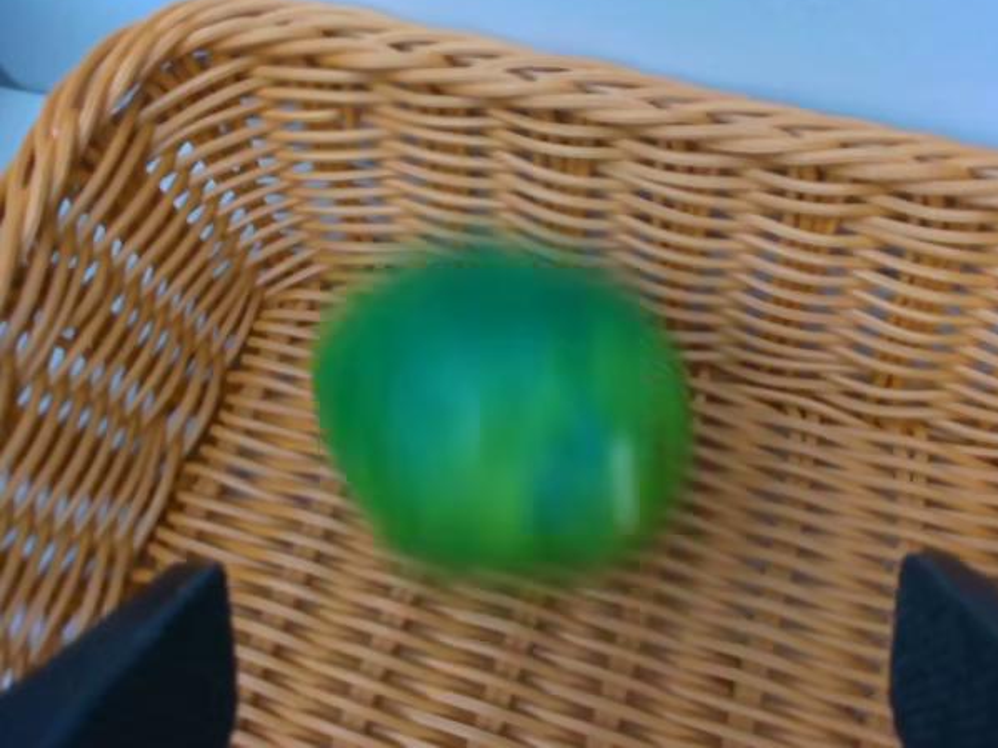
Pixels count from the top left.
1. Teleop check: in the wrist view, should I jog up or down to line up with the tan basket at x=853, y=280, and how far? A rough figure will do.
That's 0.01 metres up, gripper frame.
